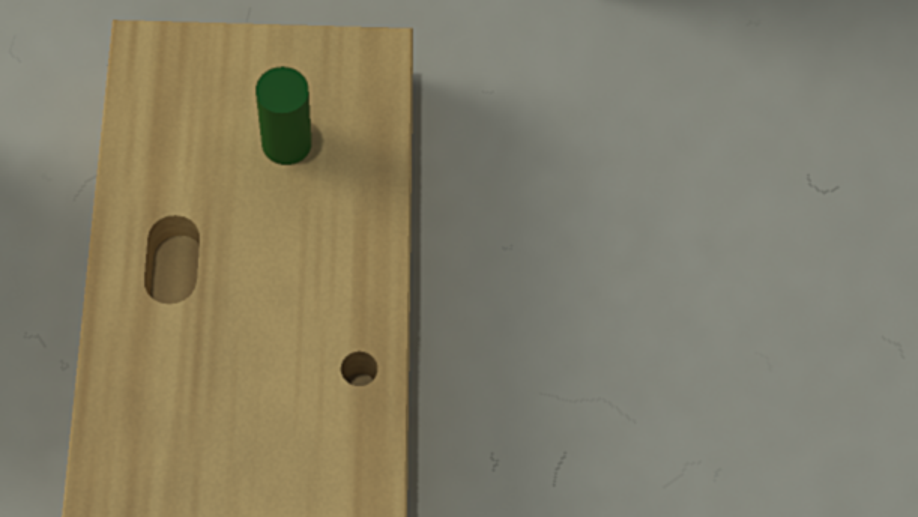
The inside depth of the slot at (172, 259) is 1.0 centimeters.
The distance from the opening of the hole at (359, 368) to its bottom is 1.2 centimeters.
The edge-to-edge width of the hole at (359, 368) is 0.7 centimeters.
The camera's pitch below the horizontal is 66°.
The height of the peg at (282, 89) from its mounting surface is 2.2 centimeters.
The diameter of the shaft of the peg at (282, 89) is 1.0 centimeters.
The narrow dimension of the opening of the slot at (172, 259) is 1.0 centimeters.
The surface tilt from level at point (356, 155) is 0°.
